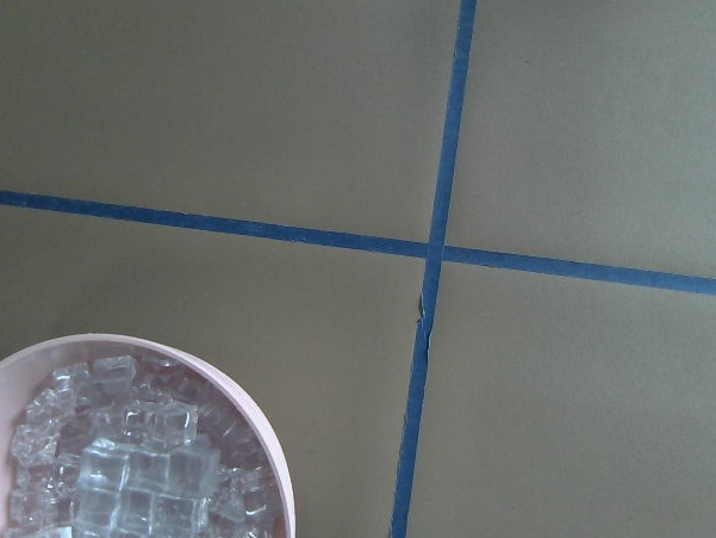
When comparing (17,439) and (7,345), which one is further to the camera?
(7,345)

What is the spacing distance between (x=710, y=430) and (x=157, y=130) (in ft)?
1.352

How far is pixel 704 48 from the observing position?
0.349 m

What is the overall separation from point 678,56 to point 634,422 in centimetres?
23.7

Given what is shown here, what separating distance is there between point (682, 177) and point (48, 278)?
0.431 meters

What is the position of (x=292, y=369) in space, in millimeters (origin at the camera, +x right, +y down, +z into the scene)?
(-43, 66, 367)

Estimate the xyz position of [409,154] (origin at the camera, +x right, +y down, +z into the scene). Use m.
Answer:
(0.034, -0.076, 0.366)

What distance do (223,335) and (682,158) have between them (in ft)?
1.053

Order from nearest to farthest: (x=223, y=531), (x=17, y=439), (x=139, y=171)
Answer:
(x=223, y=531) → (x=17, y=439) → (x=139, y=171)

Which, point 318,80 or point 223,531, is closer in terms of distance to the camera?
point 223,531

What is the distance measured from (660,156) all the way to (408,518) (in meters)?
0.283

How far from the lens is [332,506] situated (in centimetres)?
36.0

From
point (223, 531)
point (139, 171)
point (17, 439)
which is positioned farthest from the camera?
point (139, 171)

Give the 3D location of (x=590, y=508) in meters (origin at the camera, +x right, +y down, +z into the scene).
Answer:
(0.146, 0.150, 0.344)

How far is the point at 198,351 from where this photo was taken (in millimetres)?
375

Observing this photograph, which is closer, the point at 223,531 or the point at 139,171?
the point at 223,531

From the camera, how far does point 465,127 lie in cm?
36.3

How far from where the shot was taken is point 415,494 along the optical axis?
1.167 ft

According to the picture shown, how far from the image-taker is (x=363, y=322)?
1.195 feet

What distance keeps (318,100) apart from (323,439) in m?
0.227

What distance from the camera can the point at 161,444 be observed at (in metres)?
0.318

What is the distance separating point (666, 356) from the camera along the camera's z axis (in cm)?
34.4

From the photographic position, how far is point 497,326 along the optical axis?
355 millimetres
